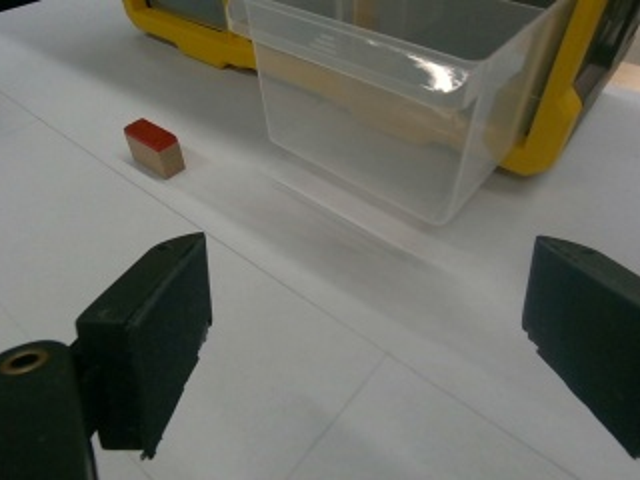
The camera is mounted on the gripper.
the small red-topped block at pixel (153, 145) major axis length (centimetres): 4
